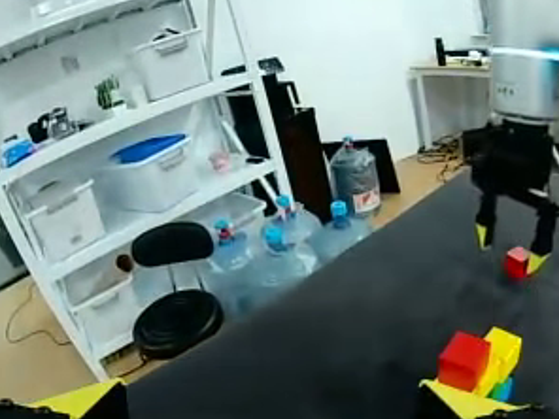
[INFO] point (548, 246) depth value: 41.1 cm.
[INFO] point (541, 287) depth value: 43.1 cm.
[INFO] point (448, 335) depth value: 41.4 cm.
[INFO] point (259, 401) depth value: 39.5 cm.
[INFO] point (425, 189) depth value: 237.2 cm.
[INFO] point (135, 82) depth value: 144.1 cm.
[INFO] viewer distance to point (454, 17): 276.8 cm.
[INFO] measured distance point (541, 287) to point (259, 401): 38.2 cm.
